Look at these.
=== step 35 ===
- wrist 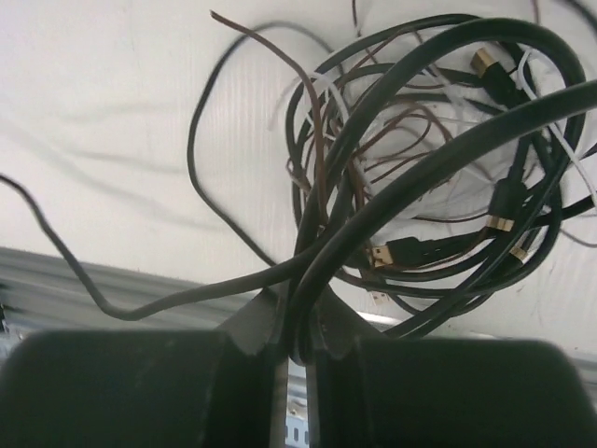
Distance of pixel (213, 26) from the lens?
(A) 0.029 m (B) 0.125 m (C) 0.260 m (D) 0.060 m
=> (C) 0.260 m
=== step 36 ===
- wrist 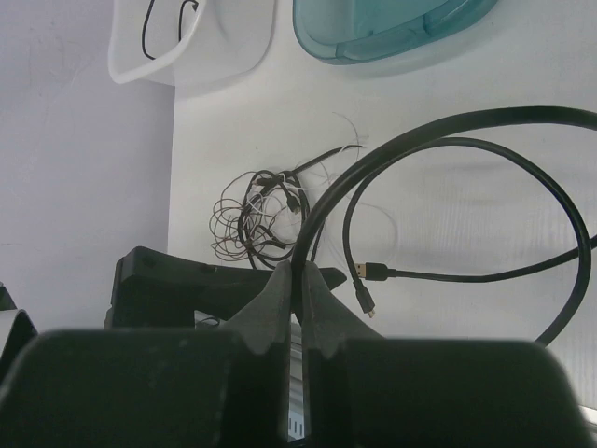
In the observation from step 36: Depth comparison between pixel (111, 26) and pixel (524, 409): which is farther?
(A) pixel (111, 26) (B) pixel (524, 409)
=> (A) pixel (111, 26)
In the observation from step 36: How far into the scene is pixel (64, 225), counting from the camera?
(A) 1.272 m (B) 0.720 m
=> (B) 0.720 m
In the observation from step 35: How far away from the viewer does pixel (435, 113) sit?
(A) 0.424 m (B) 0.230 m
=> (B) 0.230 m
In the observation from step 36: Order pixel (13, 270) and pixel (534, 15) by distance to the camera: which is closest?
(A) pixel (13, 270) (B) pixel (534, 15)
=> (B) pixel (534, 15)
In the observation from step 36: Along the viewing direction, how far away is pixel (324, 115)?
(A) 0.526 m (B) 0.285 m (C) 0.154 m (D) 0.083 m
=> (A) 0.526 m
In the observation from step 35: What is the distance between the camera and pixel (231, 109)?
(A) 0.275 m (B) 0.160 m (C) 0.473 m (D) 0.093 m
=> (A) 0.275 m
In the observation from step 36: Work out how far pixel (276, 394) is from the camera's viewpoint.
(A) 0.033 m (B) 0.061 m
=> (B) 0.061 m
